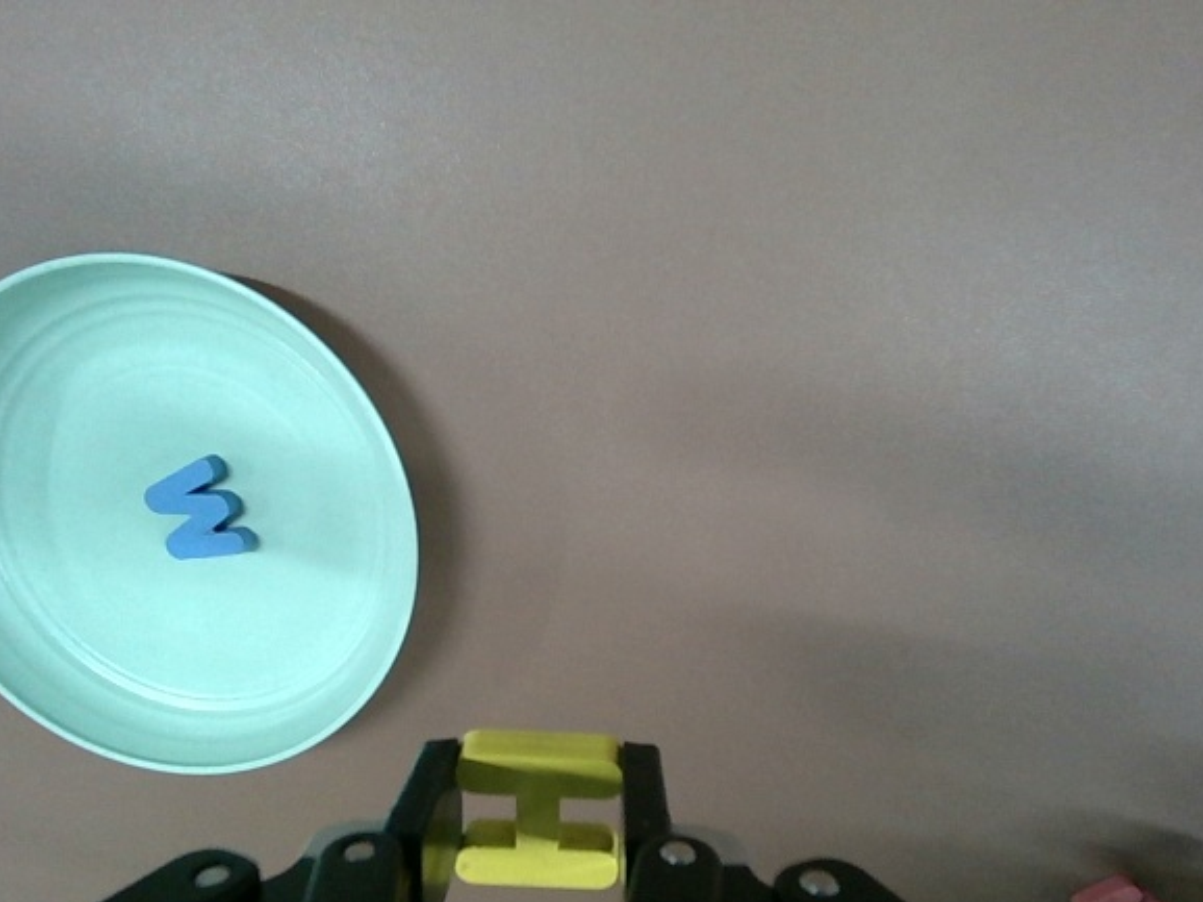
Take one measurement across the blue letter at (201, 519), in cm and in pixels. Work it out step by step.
True size ≈ 3.6 cm
Edges: (180, 469), (217, 557)
Apparent size = √((217 − 180)² + (557 − 469)²) = 95 px
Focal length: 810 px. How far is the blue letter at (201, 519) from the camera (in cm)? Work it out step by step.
Distance = focal length × true size / apparent size = 810 × 3.6 / 95 = 30.7 cm
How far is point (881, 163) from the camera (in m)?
0.272
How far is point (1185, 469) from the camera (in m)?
0.291
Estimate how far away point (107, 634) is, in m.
0.333
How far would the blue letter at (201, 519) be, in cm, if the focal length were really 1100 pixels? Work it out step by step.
Distance = focal length × true size / apparent size = 1100 × 3.6 / 95 = 41.7 cm
